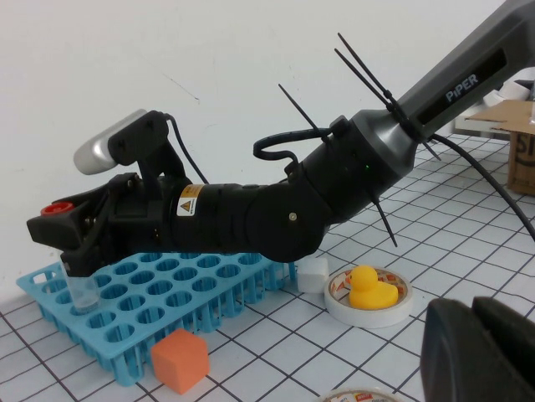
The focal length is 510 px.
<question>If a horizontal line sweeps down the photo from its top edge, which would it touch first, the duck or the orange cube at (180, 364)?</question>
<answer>The duck</answer>
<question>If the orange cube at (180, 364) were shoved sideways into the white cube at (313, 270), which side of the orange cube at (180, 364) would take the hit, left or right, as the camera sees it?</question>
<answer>Right</answer>
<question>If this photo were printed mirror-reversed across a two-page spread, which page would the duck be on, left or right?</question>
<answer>Left</answer>
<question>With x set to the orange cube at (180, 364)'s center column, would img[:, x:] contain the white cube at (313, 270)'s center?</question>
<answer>Yes</answer>
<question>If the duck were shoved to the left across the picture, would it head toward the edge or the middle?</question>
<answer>The middle</answer>
